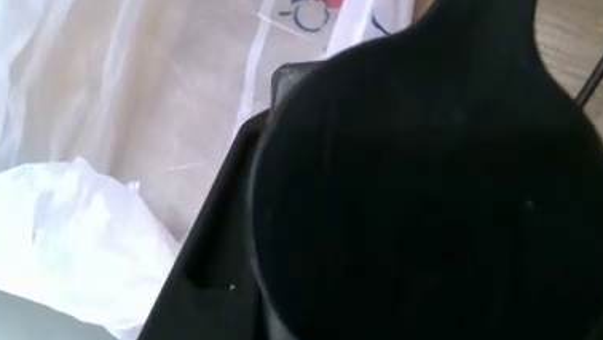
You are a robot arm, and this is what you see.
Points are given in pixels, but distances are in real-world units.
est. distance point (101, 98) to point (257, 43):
111 millimetres
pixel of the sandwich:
no sandwich in view
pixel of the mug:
not in this picture
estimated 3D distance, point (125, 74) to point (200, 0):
69 millimetres
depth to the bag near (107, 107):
342 millimetres
